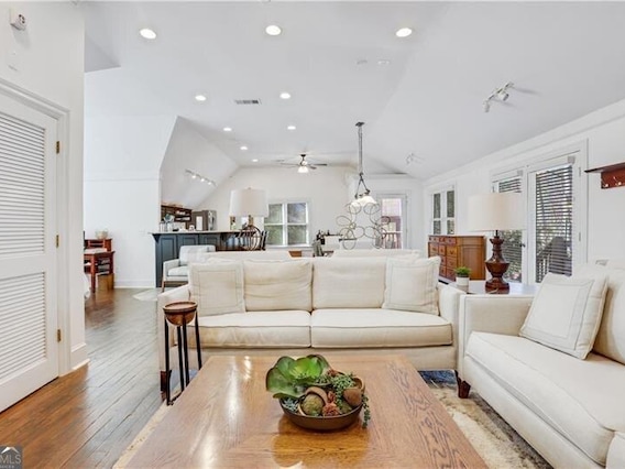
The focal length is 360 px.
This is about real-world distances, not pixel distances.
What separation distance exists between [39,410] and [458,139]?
237 inches

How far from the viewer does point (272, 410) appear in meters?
1.41

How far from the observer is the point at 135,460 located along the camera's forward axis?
1.08 m

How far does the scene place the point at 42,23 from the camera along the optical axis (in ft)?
8.49

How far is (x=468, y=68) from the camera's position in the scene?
154 inches

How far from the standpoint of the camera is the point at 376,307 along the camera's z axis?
3010 millimetres

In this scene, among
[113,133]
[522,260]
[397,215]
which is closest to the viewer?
[522,260]

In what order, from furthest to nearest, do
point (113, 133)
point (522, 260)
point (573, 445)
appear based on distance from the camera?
point (113, 133)
point (522, 260)
point (573, 445)

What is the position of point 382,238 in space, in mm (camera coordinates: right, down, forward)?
(1143, 62, 5944)

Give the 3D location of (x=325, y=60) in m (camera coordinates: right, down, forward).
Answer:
(0.14, -1.95, 4.05)

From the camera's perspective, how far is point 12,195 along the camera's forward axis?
2.37 metres

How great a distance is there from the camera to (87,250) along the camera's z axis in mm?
6624

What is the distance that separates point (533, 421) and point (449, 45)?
340 centimetres

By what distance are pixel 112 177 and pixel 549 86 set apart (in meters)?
7.30

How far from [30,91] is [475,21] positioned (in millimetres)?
3571

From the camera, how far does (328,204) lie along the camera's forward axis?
10463mm

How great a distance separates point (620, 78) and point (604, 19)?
710 mm

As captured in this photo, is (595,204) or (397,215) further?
(397,215)

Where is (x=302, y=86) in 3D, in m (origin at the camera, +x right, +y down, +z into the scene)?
(-0.14, -1.95, 4.77)

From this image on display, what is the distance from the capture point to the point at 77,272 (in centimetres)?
298

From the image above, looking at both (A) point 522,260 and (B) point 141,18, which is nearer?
(B) point 141,18

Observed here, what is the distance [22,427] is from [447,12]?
4.36 m

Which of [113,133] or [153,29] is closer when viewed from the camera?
[153,29]
